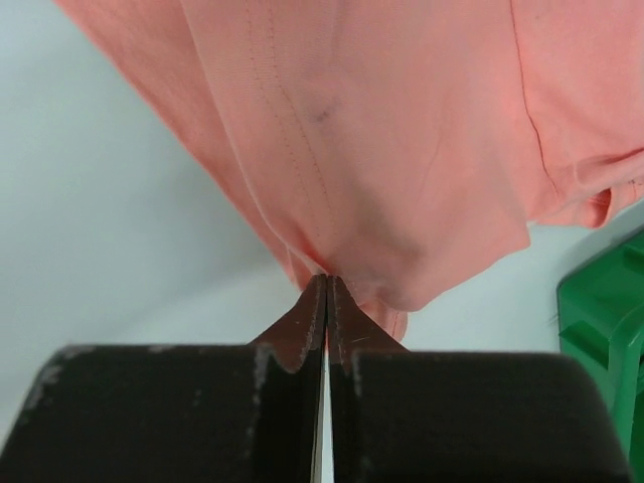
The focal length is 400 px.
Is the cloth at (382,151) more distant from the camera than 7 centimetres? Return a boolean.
True
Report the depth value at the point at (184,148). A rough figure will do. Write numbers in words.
Fifteen centimetres.
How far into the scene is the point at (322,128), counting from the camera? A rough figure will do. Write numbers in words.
Sixteen centimetres.
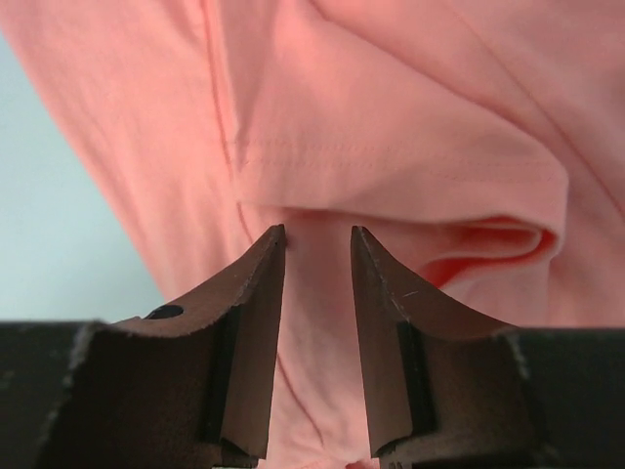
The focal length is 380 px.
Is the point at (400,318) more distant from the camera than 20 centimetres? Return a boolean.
False
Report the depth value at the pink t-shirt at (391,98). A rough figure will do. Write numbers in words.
Sixteen centimetres.
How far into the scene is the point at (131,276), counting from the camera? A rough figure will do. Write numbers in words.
Twenty centimetres.
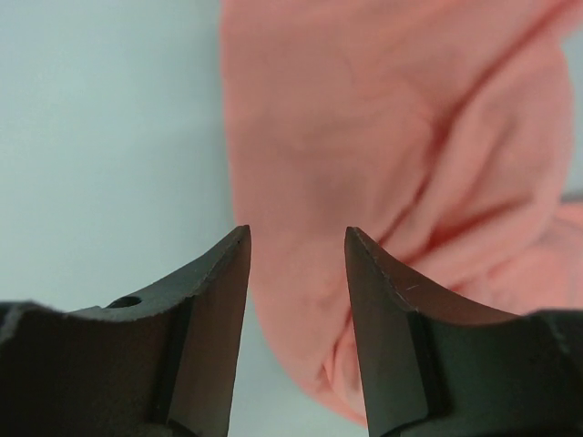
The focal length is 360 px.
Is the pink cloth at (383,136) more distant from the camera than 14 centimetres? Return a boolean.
True
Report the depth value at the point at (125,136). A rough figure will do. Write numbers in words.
Seventeen centimetres.
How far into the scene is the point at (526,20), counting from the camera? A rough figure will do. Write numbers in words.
Twenty centimetres.
